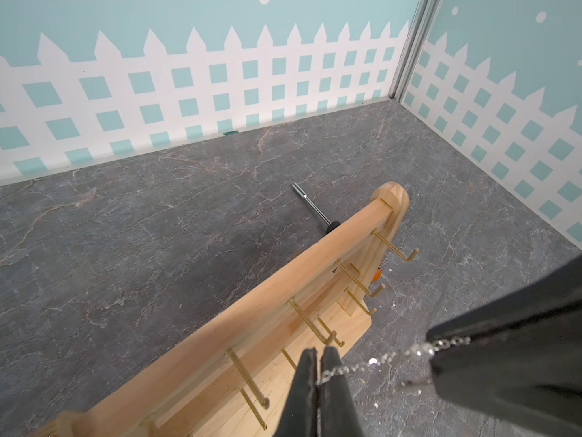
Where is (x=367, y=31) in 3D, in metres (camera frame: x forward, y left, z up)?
(0.587, -0.173, 0.389)

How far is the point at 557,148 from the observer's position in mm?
468

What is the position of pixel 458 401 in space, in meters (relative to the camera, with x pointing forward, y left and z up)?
(0.074, -0.048, -0.049)

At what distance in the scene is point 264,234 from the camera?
40.3 cm

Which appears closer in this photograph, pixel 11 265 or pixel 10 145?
pixel 11 265

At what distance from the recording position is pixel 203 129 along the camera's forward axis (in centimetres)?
55.4

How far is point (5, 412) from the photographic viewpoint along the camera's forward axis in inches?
10.49

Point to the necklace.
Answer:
[381, 360]

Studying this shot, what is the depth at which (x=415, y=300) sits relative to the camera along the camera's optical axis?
13.88 inches

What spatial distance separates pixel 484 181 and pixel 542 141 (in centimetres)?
12.3

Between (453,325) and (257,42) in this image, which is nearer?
(453,325)

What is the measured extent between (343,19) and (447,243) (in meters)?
0.459

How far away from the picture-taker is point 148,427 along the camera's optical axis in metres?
0.123

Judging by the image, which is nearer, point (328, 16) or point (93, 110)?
point (93, 110)

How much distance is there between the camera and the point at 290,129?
56.7 centimetres

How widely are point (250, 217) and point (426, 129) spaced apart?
48.1 cm

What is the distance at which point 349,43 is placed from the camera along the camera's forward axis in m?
0.587

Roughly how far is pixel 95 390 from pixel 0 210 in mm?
272
